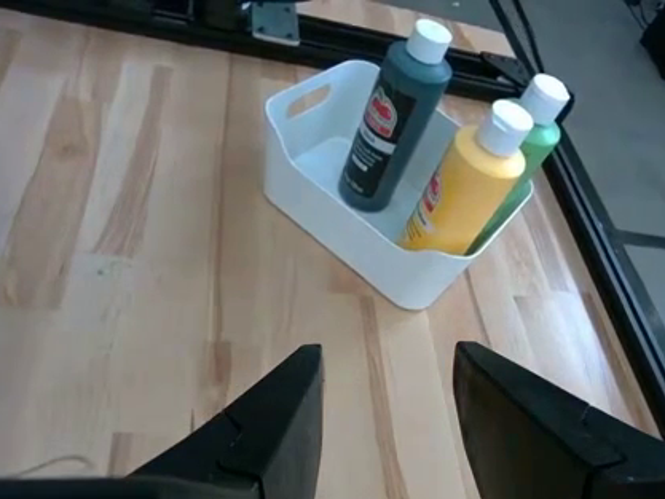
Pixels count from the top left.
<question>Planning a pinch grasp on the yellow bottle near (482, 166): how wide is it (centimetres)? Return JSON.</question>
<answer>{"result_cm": 4.4}</answer>
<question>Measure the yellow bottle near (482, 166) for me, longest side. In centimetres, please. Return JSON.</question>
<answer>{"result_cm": 10.3}</answer>
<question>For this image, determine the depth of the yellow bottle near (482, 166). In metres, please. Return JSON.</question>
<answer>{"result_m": 0.307}</answer>
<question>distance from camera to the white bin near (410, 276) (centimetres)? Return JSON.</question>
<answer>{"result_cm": 38.1}</answer>
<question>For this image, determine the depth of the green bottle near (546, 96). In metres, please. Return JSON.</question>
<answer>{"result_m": 0.342}</answer>
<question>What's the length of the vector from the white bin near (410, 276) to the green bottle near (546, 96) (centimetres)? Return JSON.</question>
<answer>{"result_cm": 15.1}</answer>
